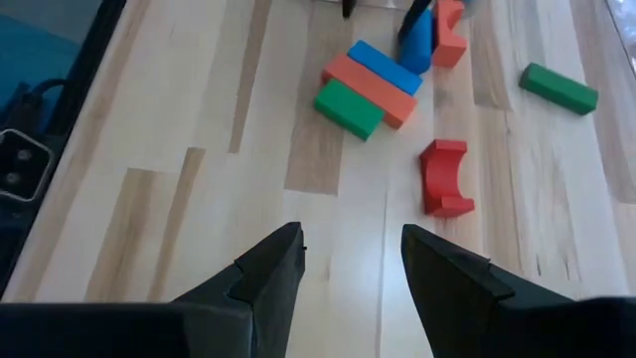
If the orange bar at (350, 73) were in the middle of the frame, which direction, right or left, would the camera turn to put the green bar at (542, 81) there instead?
right
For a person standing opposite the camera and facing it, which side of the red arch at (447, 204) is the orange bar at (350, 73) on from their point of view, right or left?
right
